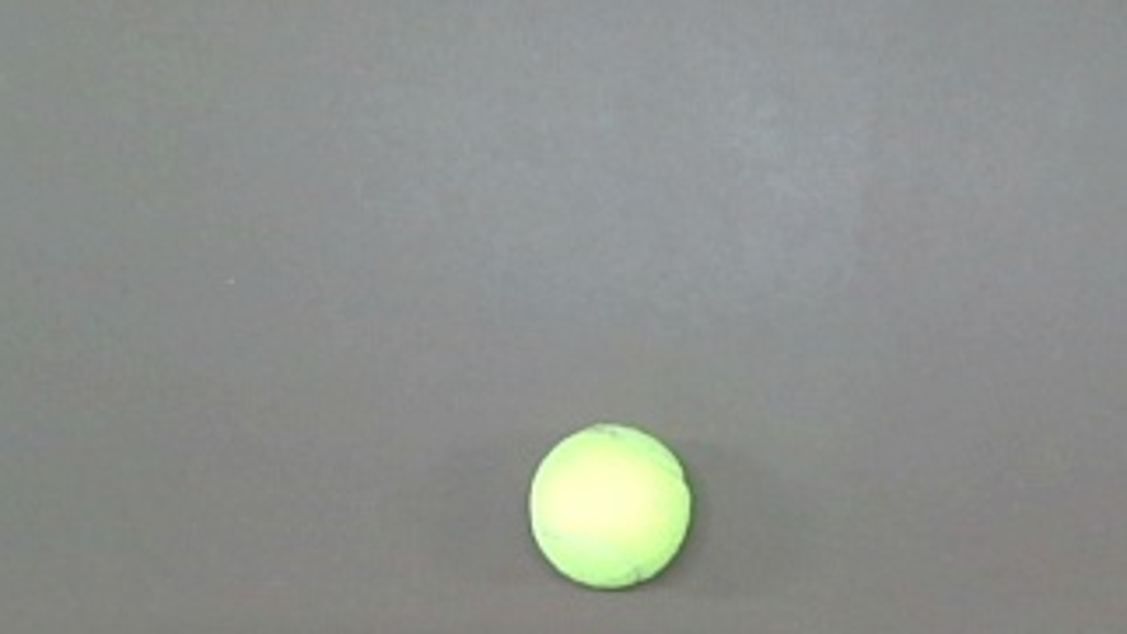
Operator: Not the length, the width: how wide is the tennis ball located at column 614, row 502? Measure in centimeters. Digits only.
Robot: 6.5
